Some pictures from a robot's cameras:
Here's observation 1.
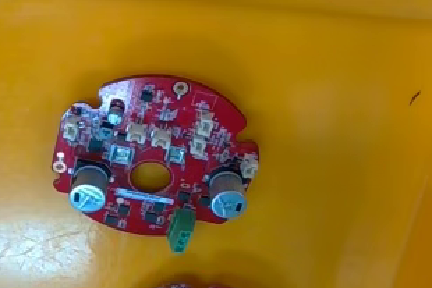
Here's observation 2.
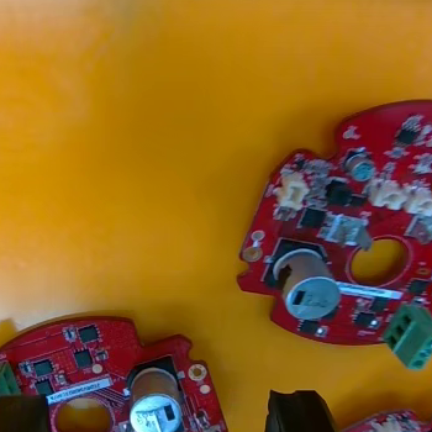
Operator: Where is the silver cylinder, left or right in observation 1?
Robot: Left.
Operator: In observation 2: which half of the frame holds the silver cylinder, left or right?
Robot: Right.
